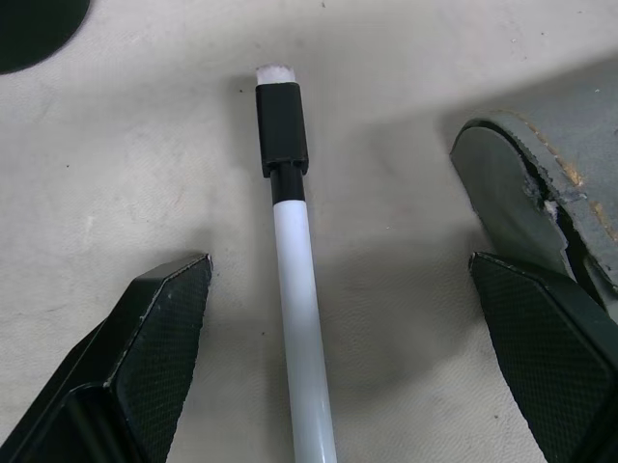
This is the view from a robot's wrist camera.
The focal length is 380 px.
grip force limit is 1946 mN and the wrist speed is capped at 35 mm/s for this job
Could you tell me how far apart the thin white marker seen at (293, 253) and pixel (558, 168) really are?
Answer: 6.2 centimeters
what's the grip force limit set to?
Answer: 1946 mN
Depth-wise, which is further back, pixel (322, 253) or pixel (558, 168)?
Answer: Pixel (322, 253)
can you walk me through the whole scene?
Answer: a white marker with a black cap and a pale tip lies on a light, slightly speckled surface between two black gripper fingers. on the right there's part of a worn grey object with a stitched edge, and a dark rounded shape peeks in at the top left corner.
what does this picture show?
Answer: a gripper's two dark fingers on either side of a white marker with a black cap, lying on a pale surface.
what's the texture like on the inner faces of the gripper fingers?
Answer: they have a fine, grid-like textured pattern.
